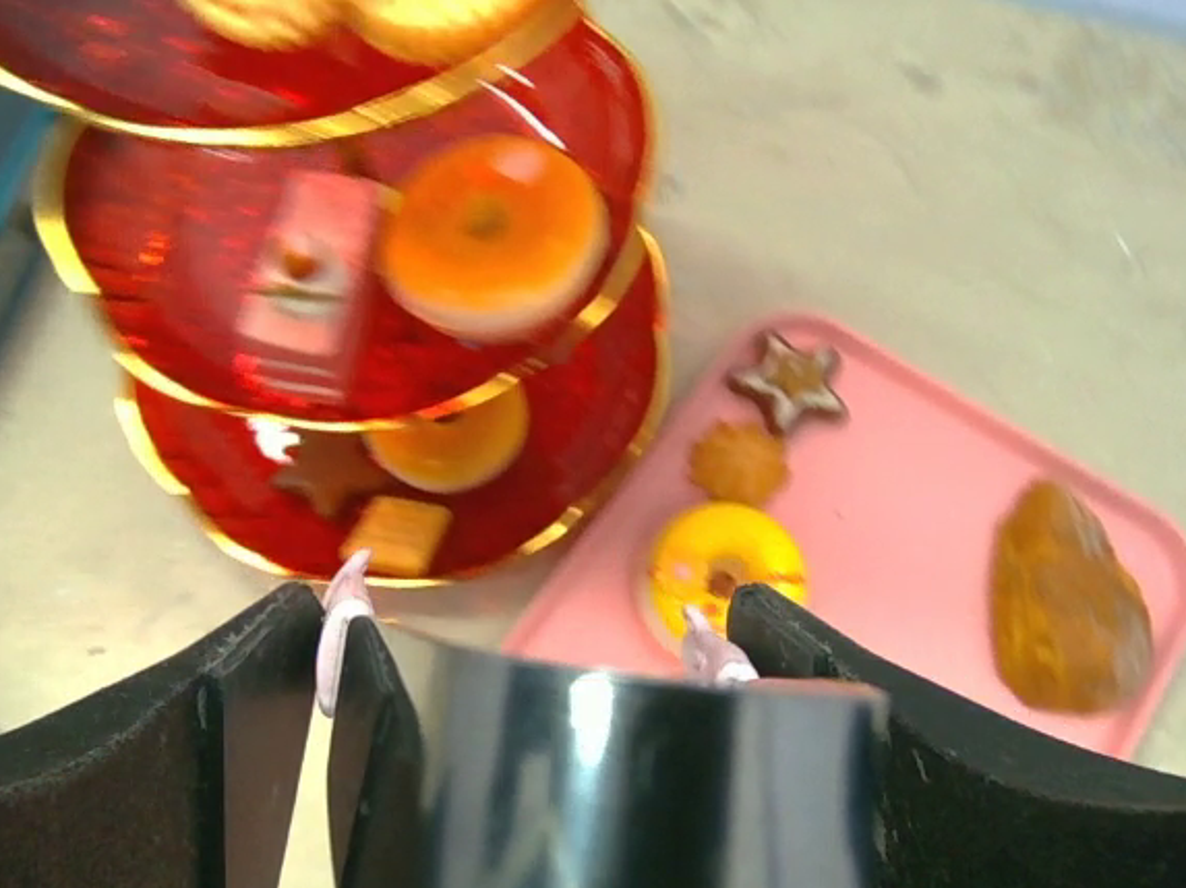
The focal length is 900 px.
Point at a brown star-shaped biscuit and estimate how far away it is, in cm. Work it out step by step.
Location: (789, 388)
Endpoints: (740, 392), (839, 366)
Span in the image = √((839 - 740)² + (392 - 366)²) = 102 px
Real span ≈ 4.8 cm
Depth = focal length · real span / span in the image = 900 · 4.8 / 102 = 42.4 cm
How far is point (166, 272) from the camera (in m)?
0.285
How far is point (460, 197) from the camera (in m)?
0.280
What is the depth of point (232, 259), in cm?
28.1
